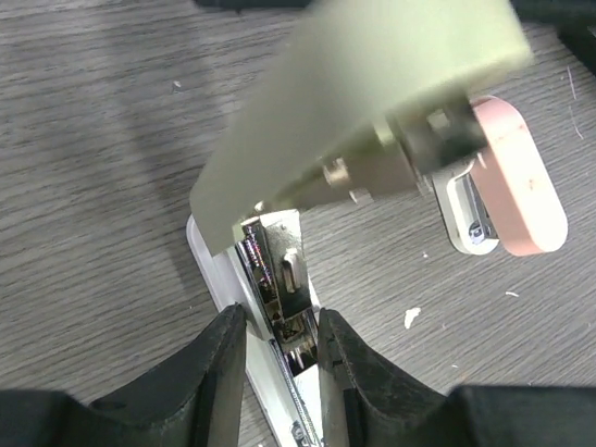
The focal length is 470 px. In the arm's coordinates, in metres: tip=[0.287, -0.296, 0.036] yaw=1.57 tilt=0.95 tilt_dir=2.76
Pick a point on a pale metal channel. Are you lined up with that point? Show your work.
Pale metal channel: at (281, 277)
Where the gripper would land if lowered vertically: (279, 320)
Offset right in the image: about -0.004 m
Offset up in the image: about 0.014 m
Image right, in the arm's axes = (cos(yaw), sin(yaw)) = (cos(1.57), sin(1.57)) = (0.001, 1.000)
Image up, in the arm's axes = (-sin(yaw), cos(yaw)) = (-1.000, 0.001)
Move = offset right * image right + offset up * image up = -0.004 * (0.001, 1.000) + 0.014 * (-1.000, 0.001) = (-0.014, -0.004) m
New position = tip + move = (0.287, -0.296) + (-0.014, -0.004) = (0.273, -0.300) m
Distance to move = sqrt((-0.014)^2 + (-0.004)^2) = 0.015 m
Lined up (within 0.02 m)? 0.015 < 0.02, so yes
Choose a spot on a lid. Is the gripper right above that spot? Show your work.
Lid: at (511, 174)
Where the gripper would land if lowered vertically: (279, 320)
Offset right in the image: about 0.088 m
Offset up in the image: about 0.050 m
Image right, in the arm's axes = (cos(yaw), sin(yaw)) = (cos(1.57), sin(1.57)) = (0.001, 1.000)
Image up, in the arm's axes = (-sin(yaw), cos(yaw)) = (-1.000, 0.001)
Move = offset right * image right + offset up * image up = 0.088 * (0.001, 1.000) + 0.050 * (-1.000, 0.001) = (-0.050, 0.088) m
New position = tip + move = (0.287, -0.296) + (-0.050, 0.088) = (0.237, -0.208) m
Distance to move = sqrt((-0.050)^2 + 0.088^2) = 0.101 m
Lined up (within 0.02 m)? 0.101 >= 0.02, so no
